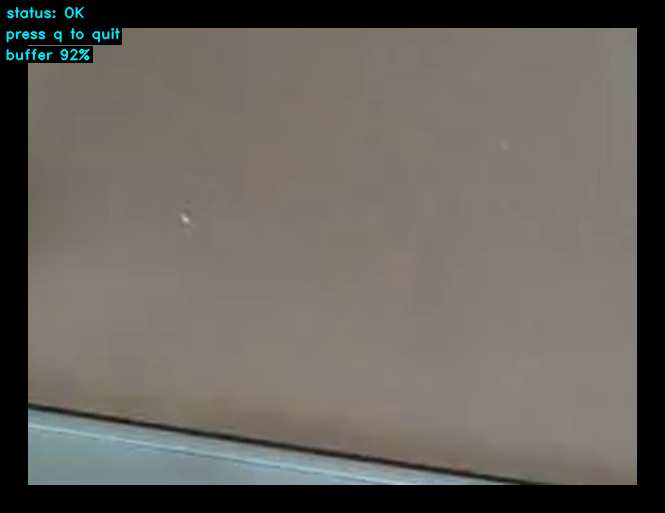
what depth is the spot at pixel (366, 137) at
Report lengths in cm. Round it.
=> Around 19 cm.
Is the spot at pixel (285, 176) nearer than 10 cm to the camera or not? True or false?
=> False
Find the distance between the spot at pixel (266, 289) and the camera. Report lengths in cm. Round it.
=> It's roughly 20 cm from the lens.
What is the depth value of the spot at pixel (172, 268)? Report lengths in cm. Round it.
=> 21 cm, roughly.
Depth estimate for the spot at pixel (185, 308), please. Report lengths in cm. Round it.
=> 21 cm, roughly.
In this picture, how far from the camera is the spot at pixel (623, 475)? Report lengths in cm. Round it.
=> It's roughly 21 cm from the lens.
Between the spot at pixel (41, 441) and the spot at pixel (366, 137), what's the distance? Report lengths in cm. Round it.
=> It comes to 11 cm.
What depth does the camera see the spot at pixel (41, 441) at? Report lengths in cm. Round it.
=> 20 cm from the camera.
